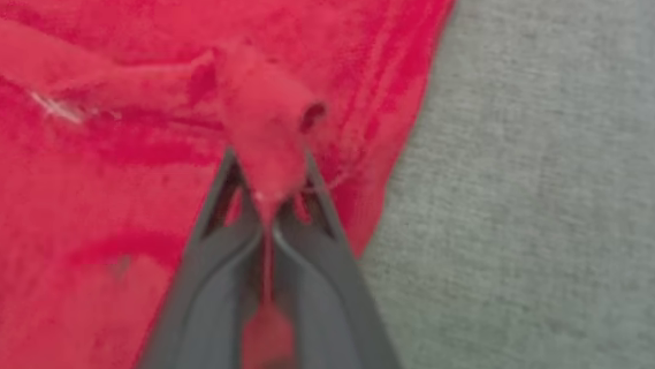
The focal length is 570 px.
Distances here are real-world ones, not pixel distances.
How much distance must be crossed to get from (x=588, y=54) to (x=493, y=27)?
2.5 centimetres

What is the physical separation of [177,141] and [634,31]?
0.397ft

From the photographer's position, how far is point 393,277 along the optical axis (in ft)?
0.44

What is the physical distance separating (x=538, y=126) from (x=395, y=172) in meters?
0.04

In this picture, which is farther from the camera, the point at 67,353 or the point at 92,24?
the point at 92,24

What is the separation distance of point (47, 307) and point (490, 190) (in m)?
0.11

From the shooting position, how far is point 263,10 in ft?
0.48

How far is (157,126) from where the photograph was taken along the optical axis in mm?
134

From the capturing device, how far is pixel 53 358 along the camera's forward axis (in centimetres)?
12.2

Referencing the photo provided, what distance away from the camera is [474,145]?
141 millimetres

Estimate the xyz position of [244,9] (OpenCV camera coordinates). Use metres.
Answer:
(-0.022, -0.047, 0.146)

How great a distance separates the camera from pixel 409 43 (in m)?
0.14

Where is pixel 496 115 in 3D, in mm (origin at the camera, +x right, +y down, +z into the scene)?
(41, -17, 143)

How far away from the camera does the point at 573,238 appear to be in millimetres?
137

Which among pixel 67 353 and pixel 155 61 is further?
pixel 155 61

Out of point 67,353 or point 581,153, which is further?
point 581,153

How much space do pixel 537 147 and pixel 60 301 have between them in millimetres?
117

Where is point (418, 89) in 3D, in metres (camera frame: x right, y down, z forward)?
(0.022, -0.024, 0.141)

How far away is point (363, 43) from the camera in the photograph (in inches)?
5.67

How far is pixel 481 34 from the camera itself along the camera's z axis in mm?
149
